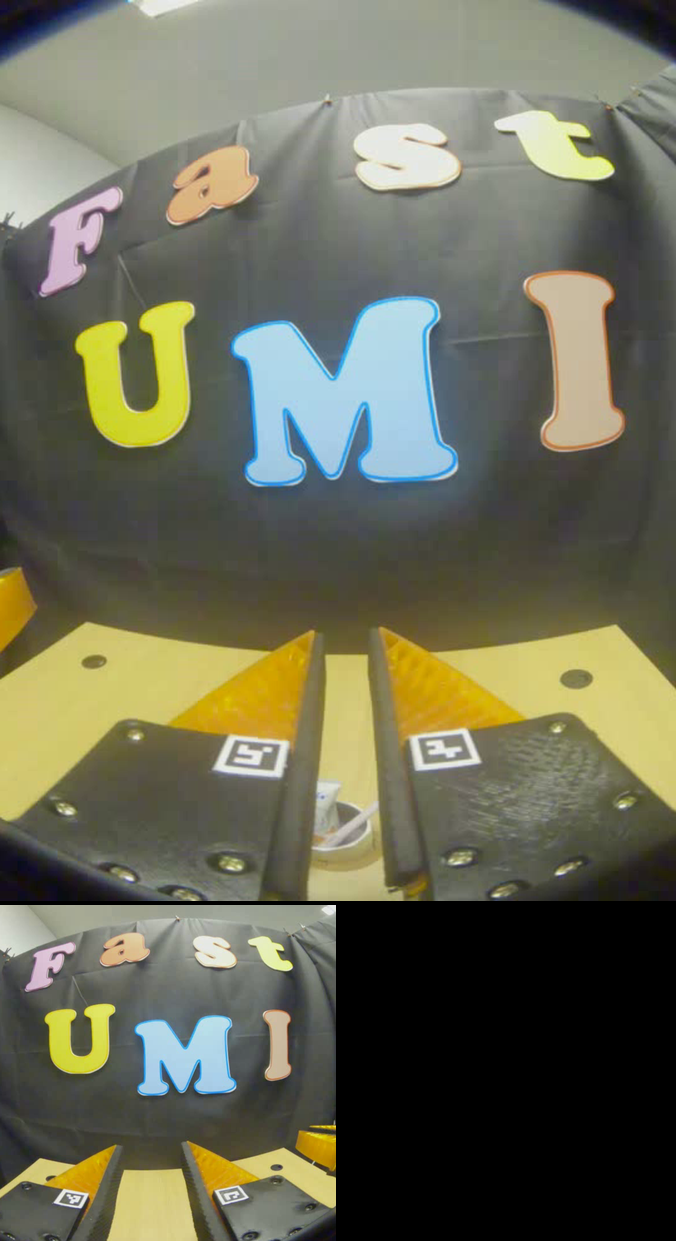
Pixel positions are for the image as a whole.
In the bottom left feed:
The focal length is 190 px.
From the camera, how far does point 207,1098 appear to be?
0.682m

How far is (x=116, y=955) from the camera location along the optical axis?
1.954 ft

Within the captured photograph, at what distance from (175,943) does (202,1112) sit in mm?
814

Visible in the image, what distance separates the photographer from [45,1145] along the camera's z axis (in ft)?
2.188

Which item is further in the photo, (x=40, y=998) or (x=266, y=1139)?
(x=266, y=1139)

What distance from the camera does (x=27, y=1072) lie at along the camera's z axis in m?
0.642

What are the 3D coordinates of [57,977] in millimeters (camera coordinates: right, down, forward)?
(-491, -488, 602)

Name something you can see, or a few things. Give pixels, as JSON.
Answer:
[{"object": "bare desktop", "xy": [148, 1208]}]

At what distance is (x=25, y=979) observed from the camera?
1.946 feet

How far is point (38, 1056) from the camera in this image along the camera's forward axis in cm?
64.2

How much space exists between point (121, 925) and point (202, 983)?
549 millimetres

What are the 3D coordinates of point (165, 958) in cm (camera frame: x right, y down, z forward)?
(0.3, -52.8, 60.3)

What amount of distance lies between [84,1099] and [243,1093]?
63.7cm

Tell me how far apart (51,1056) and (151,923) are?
84.7 centimetres

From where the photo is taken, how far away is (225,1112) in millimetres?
692

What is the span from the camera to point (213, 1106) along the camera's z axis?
687 mm
